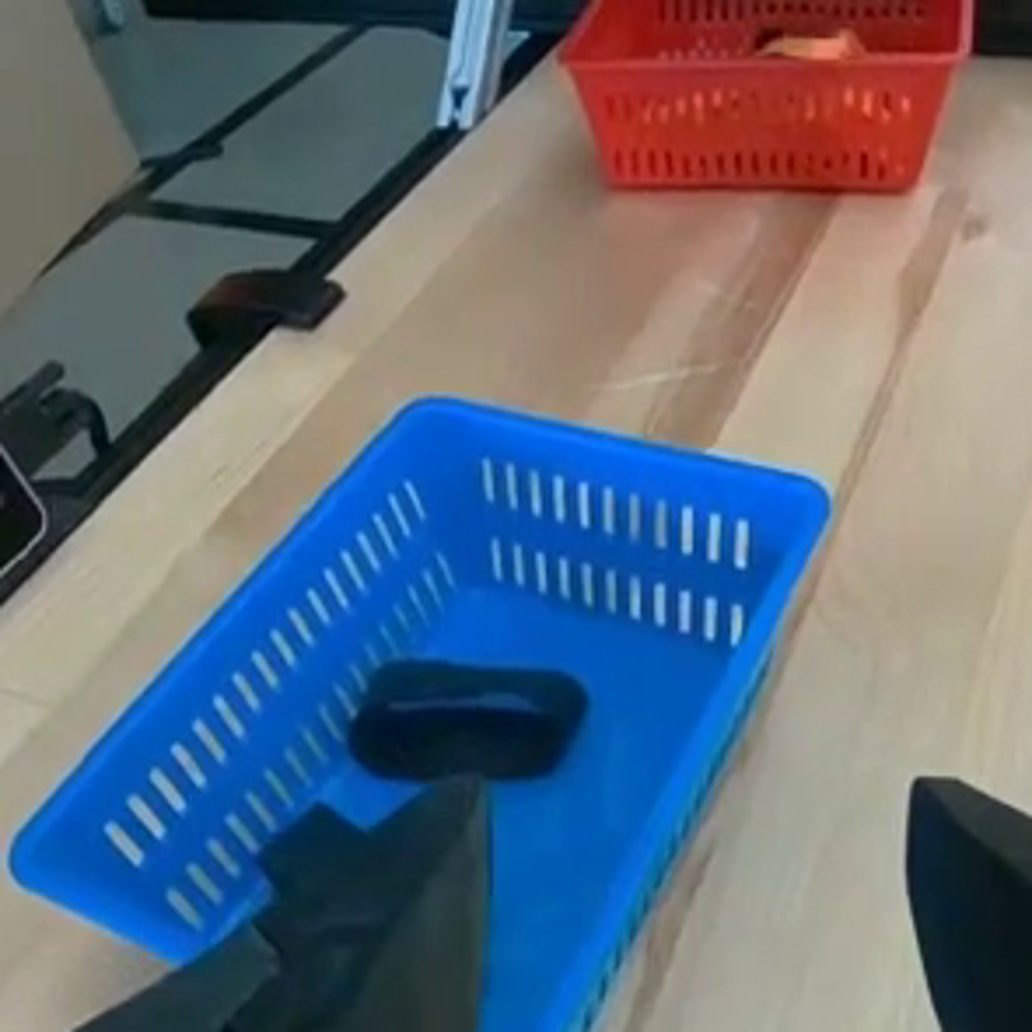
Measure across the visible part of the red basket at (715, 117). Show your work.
Real size ≈ 13.6 cm
Opposite edges: (578, 96), (942, 96)
Size in pixels = 942 - 578 = 364 px
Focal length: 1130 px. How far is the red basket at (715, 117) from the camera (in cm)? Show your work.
Distance = focal length × real size / size in pixels = 1130 × 13.6 / 364 = 42.2 cm
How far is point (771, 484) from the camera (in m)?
0.255
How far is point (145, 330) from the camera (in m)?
2.002
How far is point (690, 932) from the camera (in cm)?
24.6
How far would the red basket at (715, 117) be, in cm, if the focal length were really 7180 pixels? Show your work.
Distance = focal length × real size / size in pixels = 7180 × 13.6 / 364 = 268.3 cm
